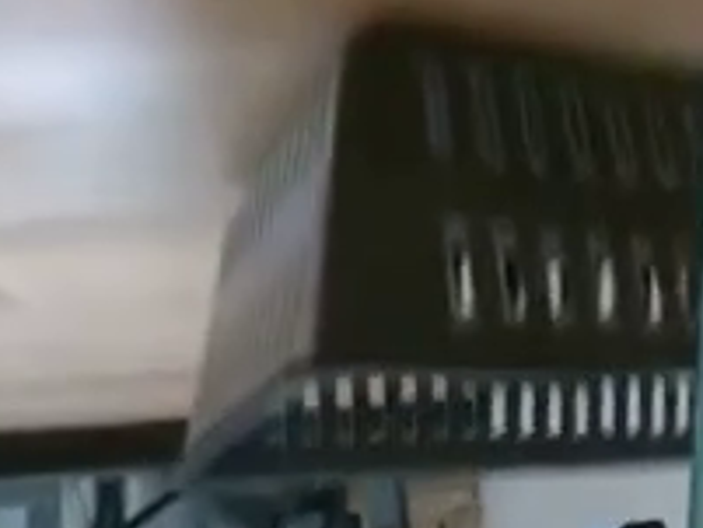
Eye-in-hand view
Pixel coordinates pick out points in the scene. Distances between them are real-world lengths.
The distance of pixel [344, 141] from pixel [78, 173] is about 10.1 cm.
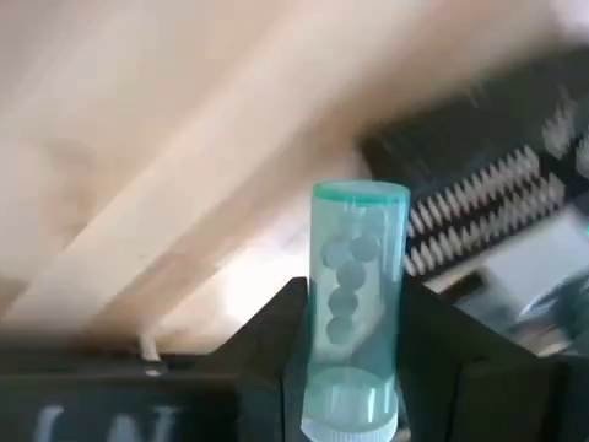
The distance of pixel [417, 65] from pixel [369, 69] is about 2.6 cm.
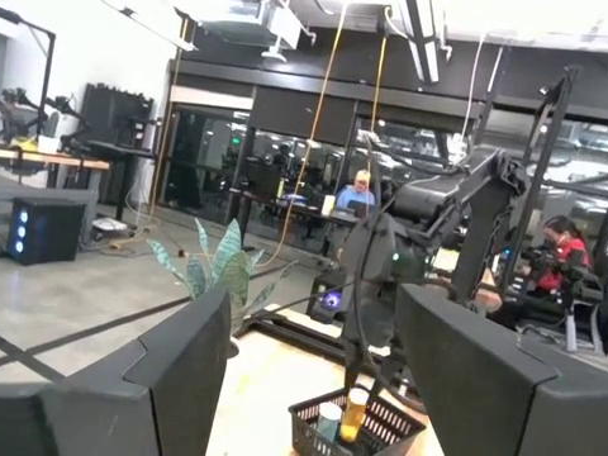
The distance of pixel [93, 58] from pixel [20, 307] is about 292.6 cm.
